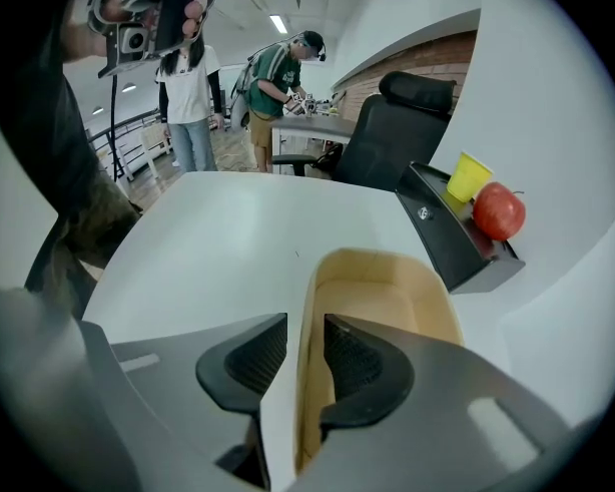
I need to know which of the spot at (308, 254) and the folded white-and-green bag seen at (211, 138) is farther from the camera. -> Not visible
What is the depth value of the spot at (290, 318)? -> 0.136 m
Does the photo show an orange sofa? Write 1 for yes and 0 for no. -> 0
